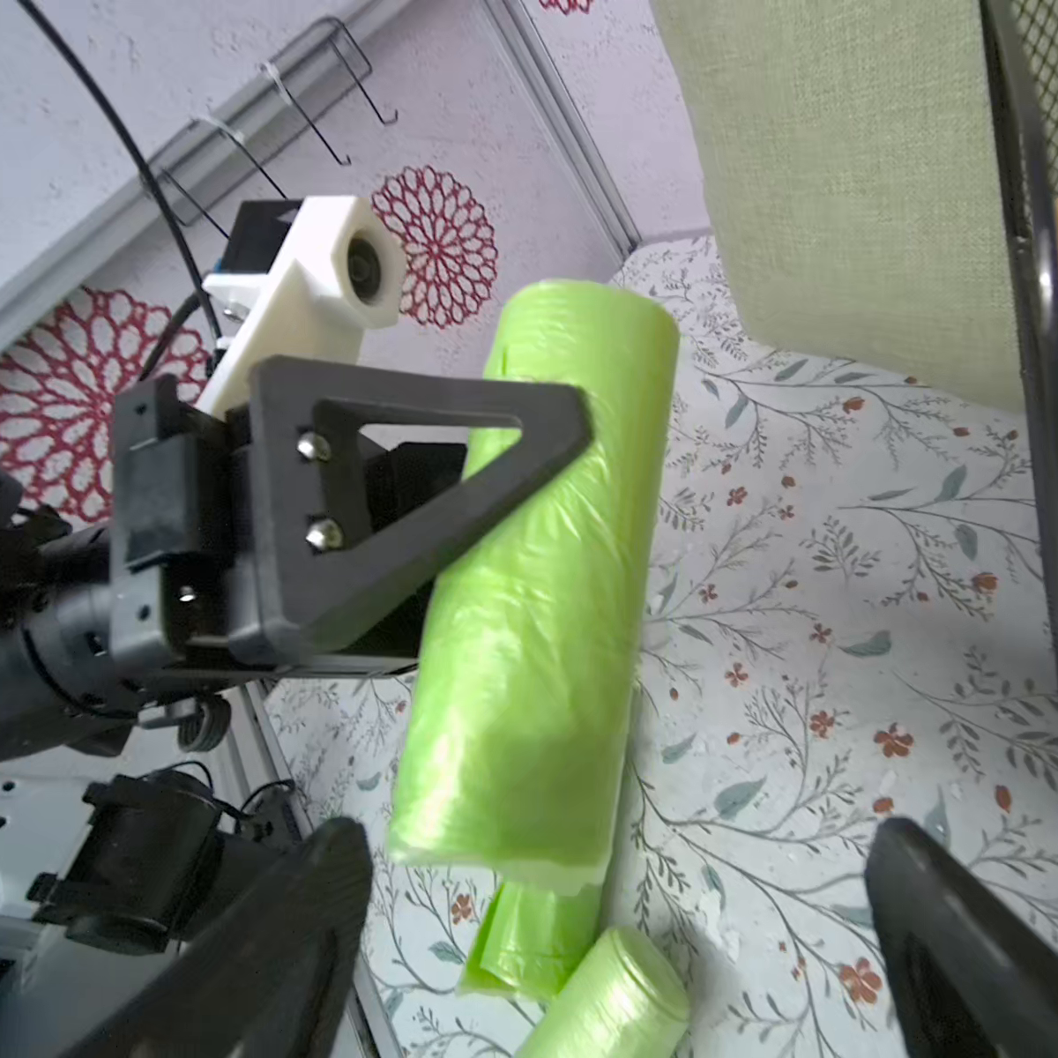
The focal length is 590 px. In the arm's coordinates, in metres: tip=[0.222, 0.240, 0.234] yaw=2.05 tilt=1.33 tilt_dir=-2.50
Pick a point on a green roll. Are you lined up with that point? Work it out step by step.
Green roll: at (532, 626)
Where the gripper would land if lowered vertically: (933, 1056)
Gap right in the picture ≈ -0.016 m
Gap up in the picture ≈ 0.042 m
Picture right, in the arm's axes = (cos(yaw), sin(yaw)) = (cos(2.05), sin(2.05)) = (-0.461, 0.887)
Picture up, in the arm's axes = (-sin(yaw), cos(yaw)) = (-0.887, -0.461)
Move = gap right × picture right + gap up × picture up = -0.016 × (-0.461, 0.887) + 0.042 × (-0.887, -0.461) = (-0.030, -0.034) m
New position = tip + move = (0.222, 0.240) + (-0.030, -0.034) = (0.192, 0.206) m
Length of the move = √((-0.030)² + (-0.034)²) = 0.045 m
Lined up (within 0.02 m)? 0.045 ≥ 0.02, so no
